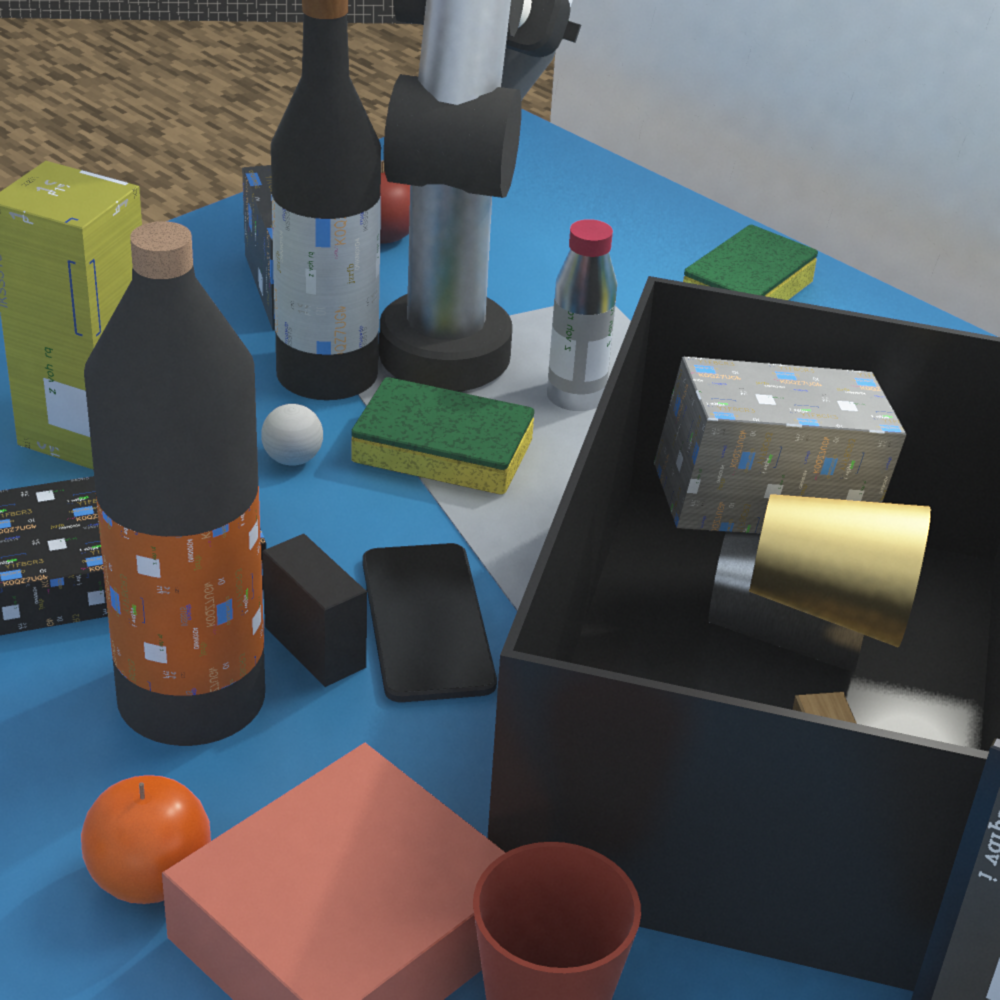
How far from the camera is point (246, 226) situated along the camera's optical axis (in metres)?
1.495

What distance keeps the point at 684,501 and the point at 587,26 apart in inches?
33.17

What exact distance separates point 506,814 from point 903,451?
1.353 ft

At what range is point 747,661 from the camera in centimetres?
115.3

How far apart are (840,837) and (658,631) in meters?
0.282

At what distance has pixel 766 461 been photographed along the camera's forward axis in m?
1.090

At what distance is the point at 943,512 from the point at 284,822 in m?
0.513

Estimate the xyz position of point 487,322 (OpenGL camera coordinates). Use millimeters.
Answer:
(-9, 133, -1393)

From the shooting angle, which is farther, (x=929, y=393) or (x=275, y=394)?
(x=275, y=394)

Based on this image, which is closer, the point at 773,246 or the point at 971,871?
the point at 971,871

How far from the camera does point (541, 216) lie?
5.264 feet

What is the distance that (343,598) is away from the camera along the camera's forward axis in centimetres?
109.2

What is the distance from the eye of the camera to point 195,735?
1.073 metres

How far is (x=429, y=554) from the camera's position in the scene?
1215 mm

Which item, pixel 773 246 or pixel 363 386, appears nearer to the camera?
pixel 363 386

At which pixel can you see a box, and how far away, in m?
[771, 440], 1.082 m

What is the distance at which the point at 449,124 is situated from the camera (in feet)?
4.152

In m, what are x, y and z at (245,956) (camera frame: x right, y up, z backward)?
(-0.124, -0.222, -0.903)
